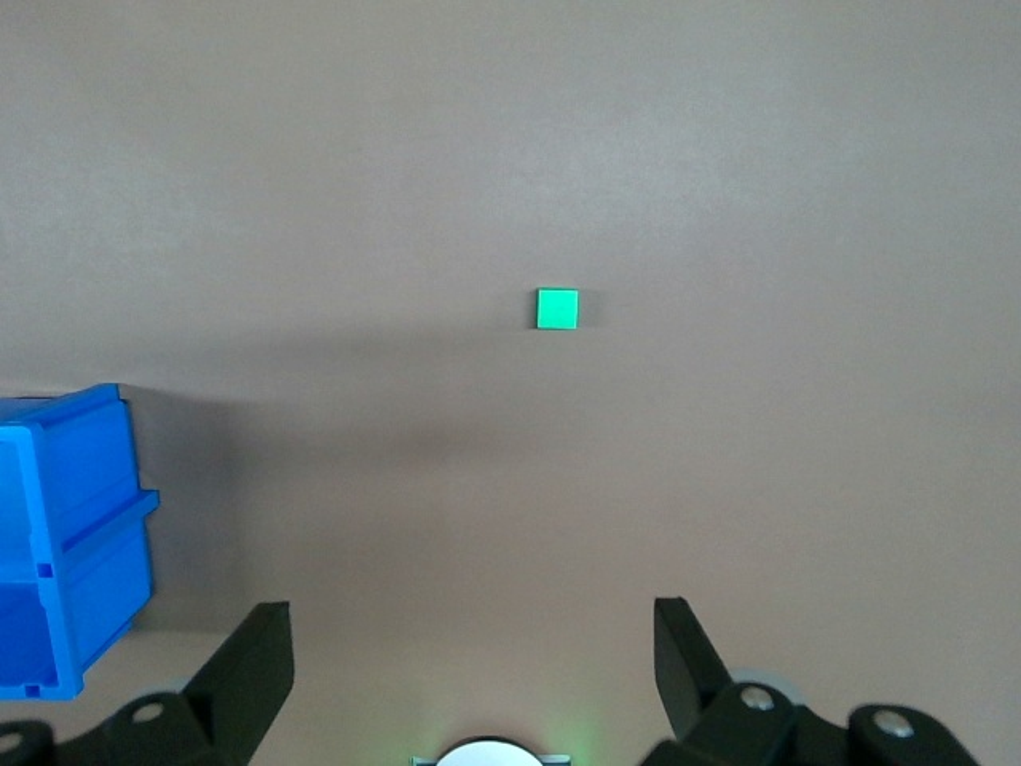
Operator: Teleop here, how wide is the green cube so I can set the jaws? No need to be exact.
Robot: Roughly 4 centimetres.
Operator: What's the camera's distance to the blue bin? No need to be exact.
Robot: Roughly 54 centimetres.
